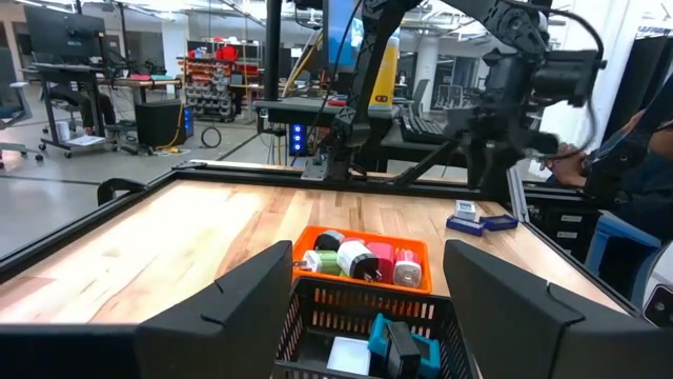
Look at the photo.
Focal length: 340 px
the surface at [83, 62]/the surface at [416, 182] closer to camera: The surface at [416, 182]
depth to the surface at [491, 278]: 0.08 m
the surface at [212, 214] or the surface at [212, 79] farther away: The surface at [212, 79]
the surface at [350, 200] z distance from camera: 0.70 m
distance from the surface at [350, 200] to the surface at [83, 62]: 4.04 m
measured distance the surface at [416, 182] to the surface at [39, 51]: 4.06 m
camera depth of the surface at [39, 51]: 3.19 m
true distance the surface at [491, 278] to the surface at [212, 214]: 0.57 m
